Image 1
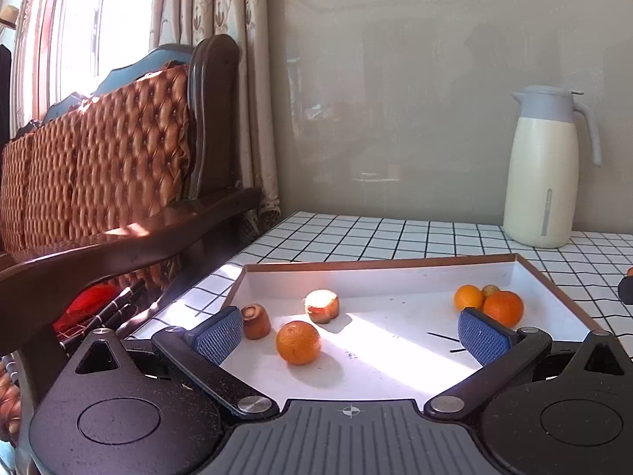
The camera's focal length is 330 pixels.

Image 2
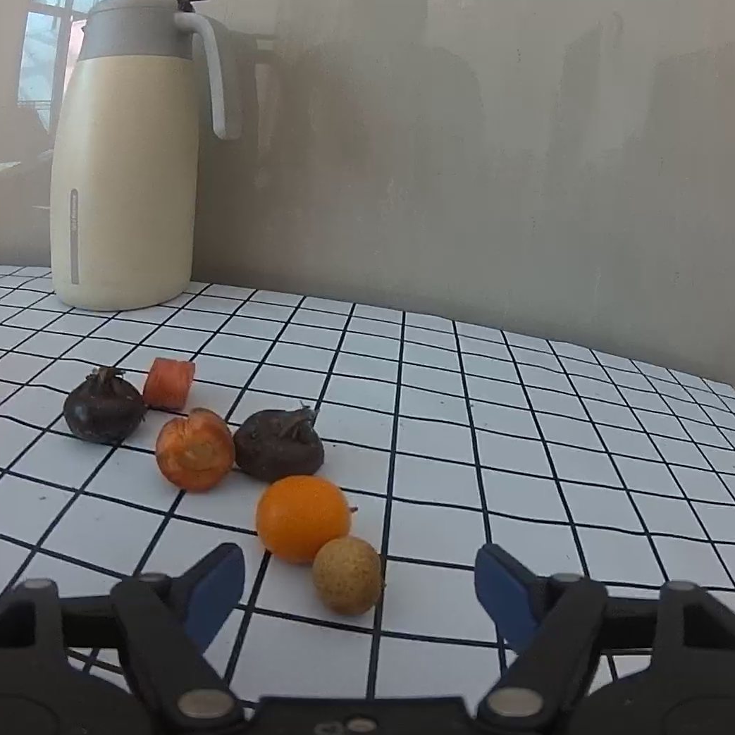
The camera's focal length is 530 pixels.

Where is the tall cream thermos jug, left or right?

Left.

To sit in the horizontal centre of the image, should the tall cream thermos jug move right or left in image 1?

Left.

